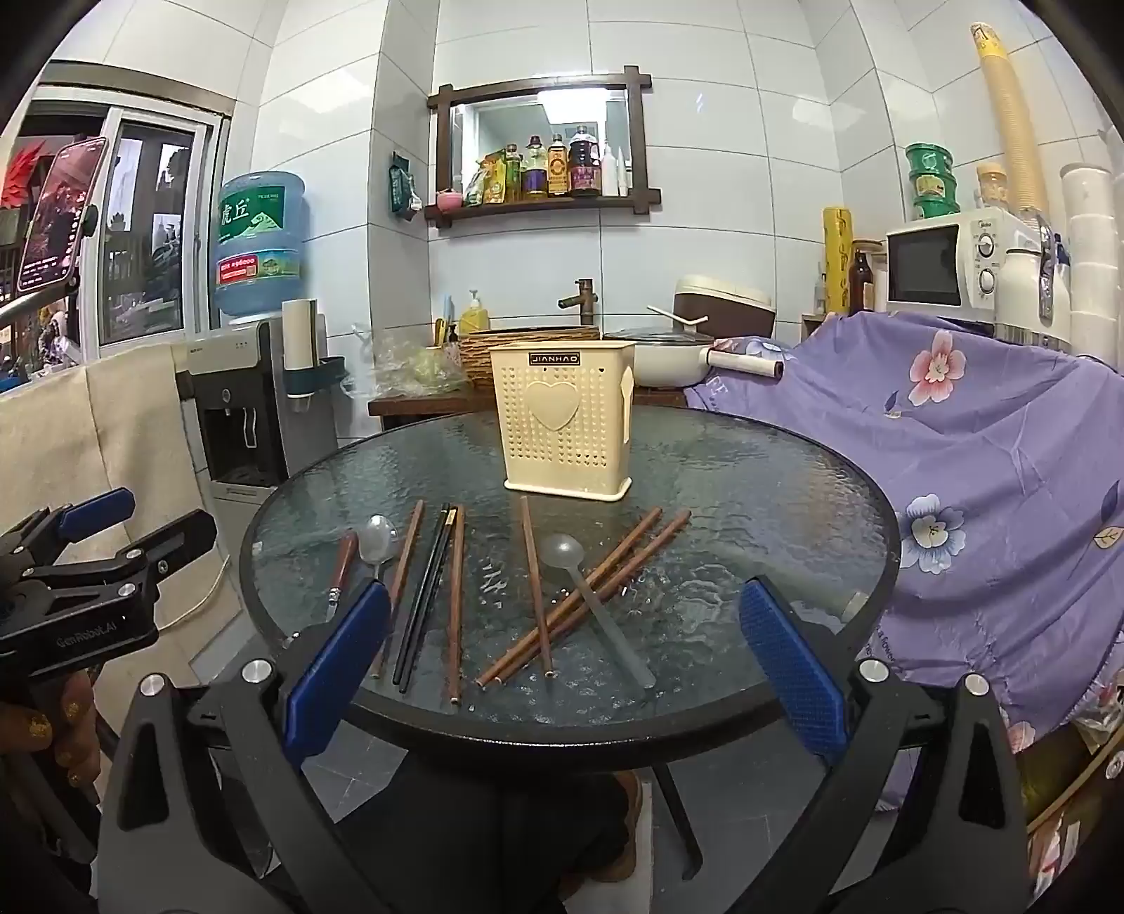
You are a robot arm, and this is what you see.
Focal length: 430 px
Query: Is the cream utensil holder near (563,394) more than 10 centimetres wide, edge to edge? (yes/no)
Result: Yes.
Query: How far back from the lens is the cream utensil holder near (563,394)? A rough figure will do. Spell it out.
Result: Forty-two centimetres.
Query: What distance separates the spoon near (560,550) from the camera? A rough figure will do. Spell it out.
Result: Thirty-three centimetres.
